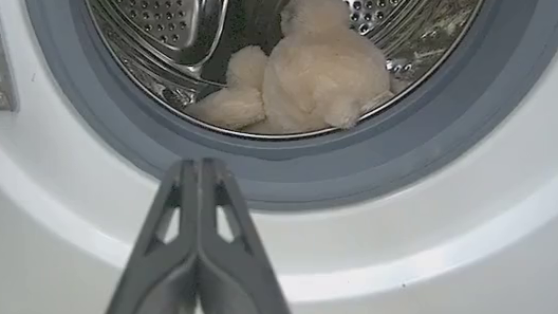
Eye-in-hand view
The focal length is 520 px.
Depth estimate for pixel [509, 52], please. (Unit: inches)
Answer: About 14 in.
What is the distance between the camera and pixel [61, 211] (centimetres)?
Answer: That's 39 cm.
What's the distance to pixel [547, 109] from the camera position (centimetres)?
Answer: I'd say 38 cm.
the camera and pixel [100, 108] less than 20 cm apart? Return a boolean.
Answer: false
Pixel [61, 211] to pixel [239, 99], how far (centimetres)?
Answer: About 22 cm apart.
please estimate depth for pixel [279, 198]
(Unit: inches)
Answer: The camera is 16 in from pixel [279, 198].
